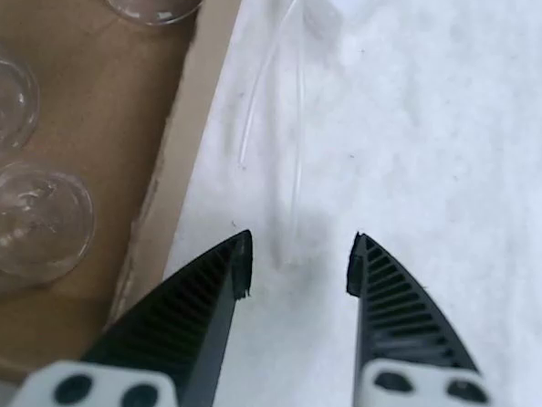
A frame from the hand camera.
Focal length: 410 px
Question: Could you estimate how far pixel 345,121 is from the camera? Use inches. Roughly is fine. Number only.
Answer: 6

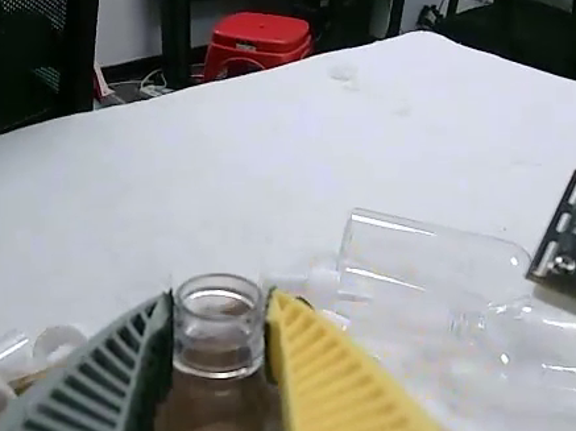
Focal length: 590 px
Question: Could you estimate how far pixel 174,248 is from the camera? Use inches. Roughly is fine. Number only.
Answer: 14

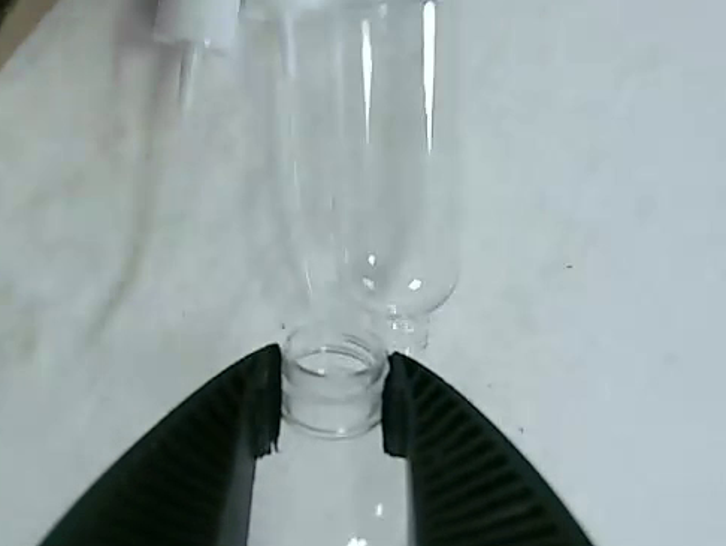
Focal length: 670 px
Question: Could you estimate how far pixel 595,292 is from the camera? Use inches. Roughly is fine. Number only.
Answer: 11

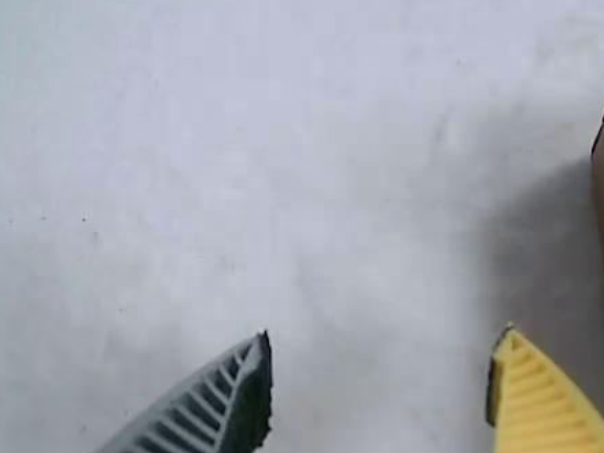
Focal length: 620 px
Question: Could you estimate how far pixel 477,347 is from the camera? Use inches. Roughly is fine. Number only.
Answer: 7

